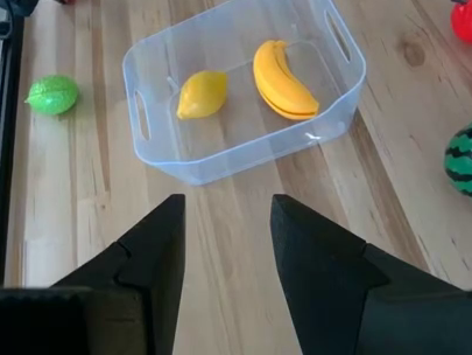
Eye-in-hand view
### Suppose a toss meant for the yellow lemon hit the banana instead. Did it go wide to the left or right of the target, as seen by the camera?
Right.

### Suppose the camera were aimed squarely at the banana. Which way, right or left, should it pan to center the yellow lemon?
Left.

